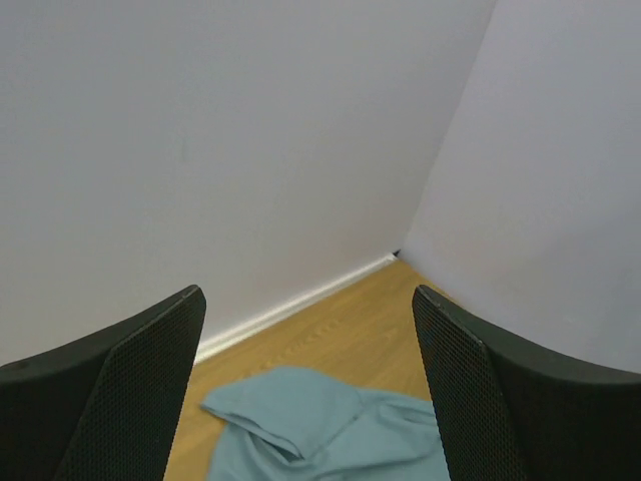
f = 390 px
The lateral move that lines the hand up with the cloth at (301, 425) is 22 mm to the left.
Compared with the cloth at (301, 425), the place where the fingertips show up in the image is higher.
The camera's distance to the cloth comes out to 533 mm.
